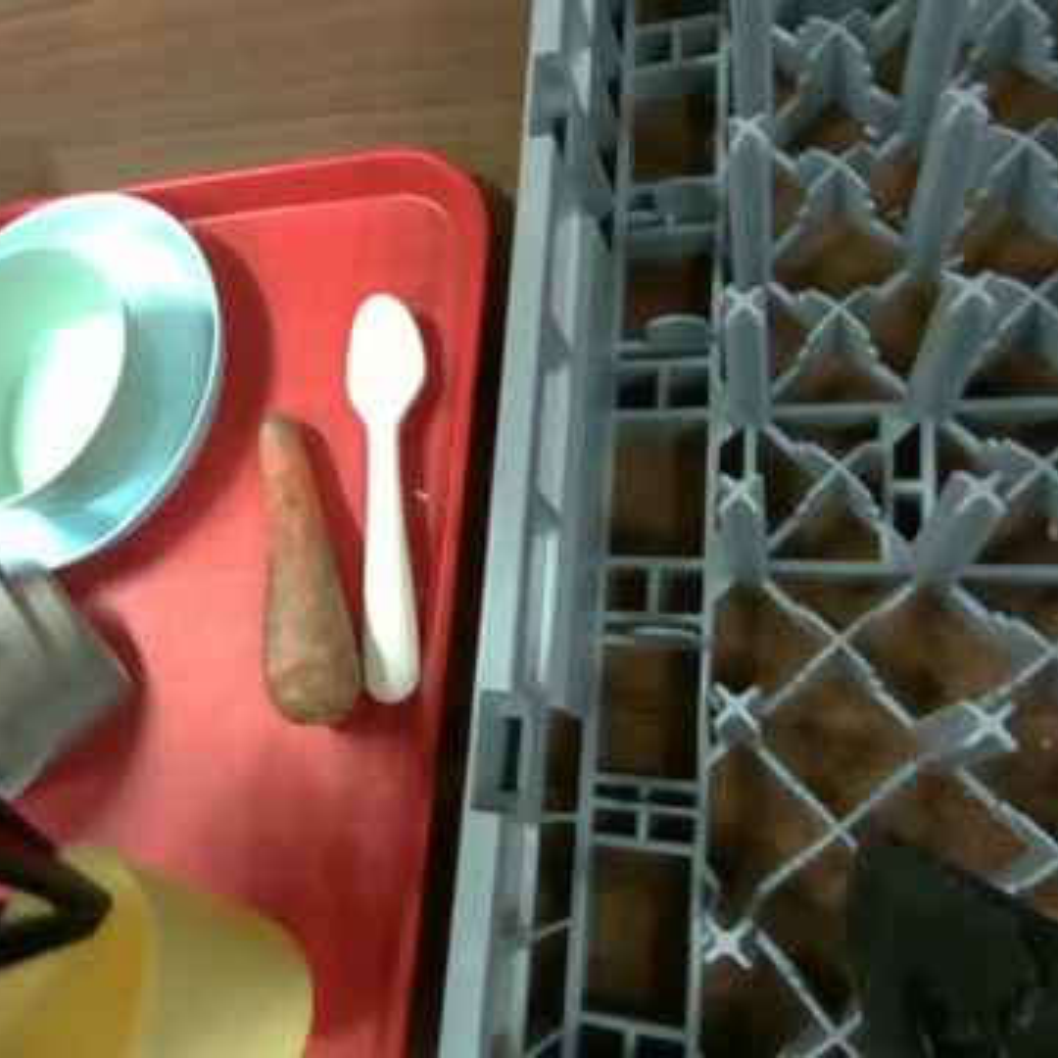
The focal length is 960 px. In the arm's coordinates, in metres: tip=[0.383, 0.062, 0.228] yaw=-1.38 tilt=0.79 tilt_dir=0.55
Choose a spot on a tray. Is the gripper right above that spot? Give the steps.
Tray: pixel (265, 806)
Going straight down, the gripper lands at: (635, 837)
Gap right in the picture ≈ -0.137 m
Gap up in the picture ≈ 0.009 m
Picture right, in the arm's axes = (cos(yaw), sin(yaw)) = (cos(-1.38), sin(-1.38)) = (0.190, -0.982)
Picture up, in the arm's axes = (-sin(yaw), cos(yaw)) = (0.982, 0.190)
Move = gap right × picture right + gap up × picture up = -0.137 × (0.190, -0.982) + 0.009 × (0.982, 0.190) = (-0.017, 0.136) m
New position = tip + move = (0.383, 0.062) + (-0.017, 0.136) = (0.366, 0.198) m
Length of the move = √((-0.017)² + 0.136²) = 0.137 m
Lined up (within 0.02 m)? 0.137 ≥ 0.02, so no
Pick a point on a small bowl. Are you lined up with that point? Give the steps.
Small bowl: pixel (19, 351)
Going straight down, the gripper lands at: (635, 837)
Gap right in the picture ≈ -0.267 m
Gap up in the picture ≈ 0.215 m
Picture right, in the arm's axes = (cos(yaw), sin(yaw)) = (cos(-1.38), sin(-1.38)) = (0.190, -0.982)
Picture up, in the arm's axes = (-sin(yaw), cos(yaw)) = (0.982, 0.190)
Move = gap right × picture right + gap up × picture up = -0.267 × (0.190, -0.982) + 0.215 × (0.982, 0.190) = (0.160, 0.303) m
New position = tip + move = (0.383, 0.062) + (0.160, 0.303) = (0.543, 0.365) m
Length of the move = √(0.160² + 0.303²) = 0.343 m
Lined up (within 0.02 m)? 0.343 ≥ 0.02, so no
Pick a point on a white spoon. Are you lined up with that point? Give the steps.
White spoon: pixel (383, 342)
Going straight down, the gripper lands at: (635, 837)
Gap right in the picture ≈ -0.086 m
Gap up in the picture ≈ 0.188 m
Picture right, in the arm's axes = (cos(yaw), sin(yaw)) = (cos(-1.38), sin(-1.38)) = (0.190, -0.982)
Picture up, in the arm's axes = (-sin(yaw), cos(yaw)) = (0.982, 0.190)
Move = gap right × picture right + gap up × picture up = -0.086 × (0.190, -0.982) + 0.188 × (0.982, 0.190) = (0.168, 0.120) m
New position = tip + move = (0.383, 0.062) + (0.168, 0.120) = (0.551, 0.182) m
Length of the move = √(0.168² + 0.120²) = 0.206 m
Lined up (within 0.02 m)? 0.206 ≥ 0.02, so no
